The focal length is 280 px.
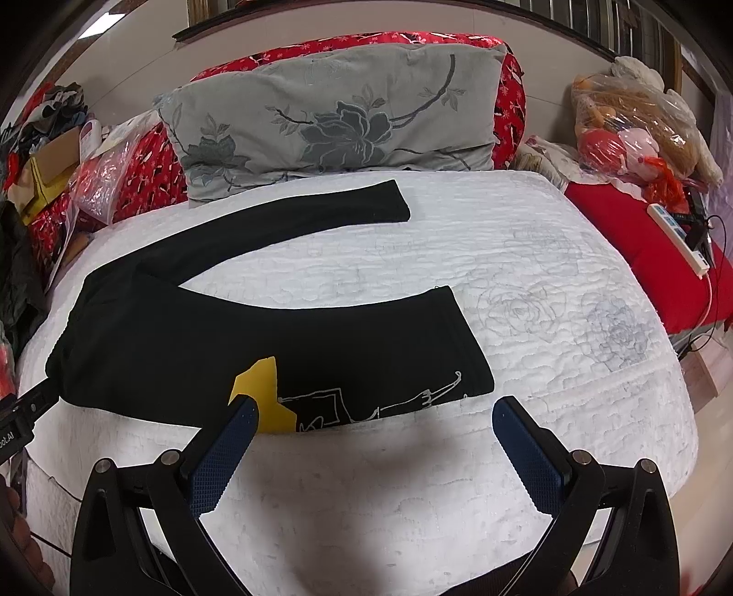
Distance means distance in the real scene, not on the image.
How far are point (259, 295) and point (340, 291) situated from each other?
7.9 cm

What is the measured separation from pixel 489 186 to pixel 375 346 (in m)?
0.351

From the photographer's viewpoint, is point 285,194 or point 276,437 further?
point 285,194

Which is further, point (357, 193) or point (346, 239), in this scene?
point (357, 193)

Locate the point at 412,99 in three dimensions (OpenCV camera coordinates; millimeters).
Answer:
(63, -342, 355)

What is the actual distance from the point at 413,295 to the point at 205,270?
0.232 meters

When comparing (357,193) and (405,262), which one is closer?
(405,262)

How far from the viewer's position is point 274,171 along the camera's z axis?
462mm

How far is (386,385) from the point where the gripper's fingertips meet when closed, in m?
0.061

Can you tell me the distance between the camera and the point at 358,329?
0.221 metres

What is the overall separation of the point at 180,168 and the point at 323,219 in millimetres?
469

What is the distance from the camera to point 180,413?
0.177 metres

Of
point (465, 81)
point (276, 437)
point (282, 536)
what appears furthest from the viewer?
point (465, 81)

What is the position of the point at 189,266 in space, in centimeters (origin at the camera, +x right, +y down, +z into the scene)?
(-21.2, -5.4, 27.4)

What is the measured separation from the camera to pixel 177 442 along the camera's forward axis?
16.4cm

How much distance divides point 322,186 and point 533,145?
26.84 inches

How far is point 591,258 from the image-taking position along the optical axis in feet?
0.900

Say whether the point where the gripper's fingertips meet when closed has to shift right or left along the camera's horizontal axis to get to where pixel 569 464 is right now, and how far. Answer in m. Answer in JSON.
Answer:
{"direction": "right", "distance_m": 0.057}

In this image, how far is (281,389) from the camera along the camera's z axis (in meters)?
0.190

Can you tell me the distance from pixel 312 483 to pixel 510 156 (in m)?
0.685

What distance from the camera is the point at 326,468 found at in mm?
161

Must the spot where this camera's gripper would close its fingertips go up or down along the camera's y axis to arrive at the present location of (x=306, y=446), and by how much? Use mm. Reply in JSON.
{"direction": "down", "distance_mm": 53}

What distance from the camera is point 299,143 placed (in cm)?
40.6

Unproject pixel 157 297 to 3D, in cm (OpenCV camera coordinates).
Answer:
(-22.9, -1.6, 23.5)

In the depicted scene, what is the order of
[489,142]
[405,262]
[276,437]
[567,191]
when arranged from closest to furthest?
[276,437] < [405,262] < [489,142] < [567,191]

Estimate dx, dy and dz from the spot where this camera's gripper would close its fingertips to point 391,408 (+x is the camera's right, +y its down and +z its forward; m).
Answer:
(0.011, 0.026, 0.048)

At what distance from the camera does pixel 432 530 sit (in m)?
0.132
